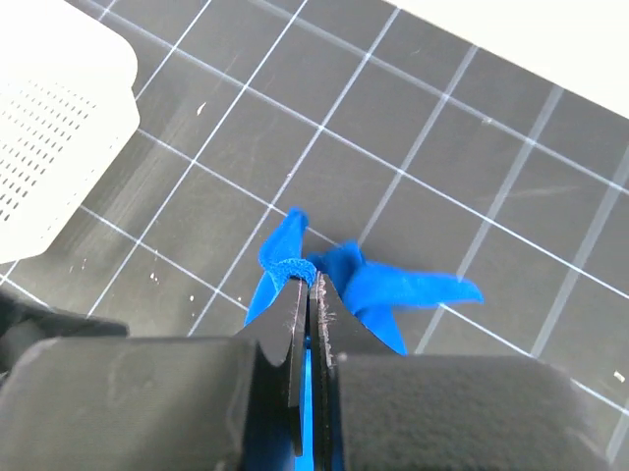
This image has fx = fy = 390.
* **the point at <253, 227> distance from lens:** 0.421 m
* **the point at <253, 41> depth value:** 0.461 m
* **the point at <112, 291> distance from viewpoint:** 0.412 m
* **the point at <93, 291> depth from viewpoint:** 0.412 m
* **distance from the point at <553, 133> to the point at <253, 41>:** 0.367 m
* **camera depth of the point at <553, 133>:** 0.434 m
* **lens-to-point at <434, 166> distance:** 0.430 m
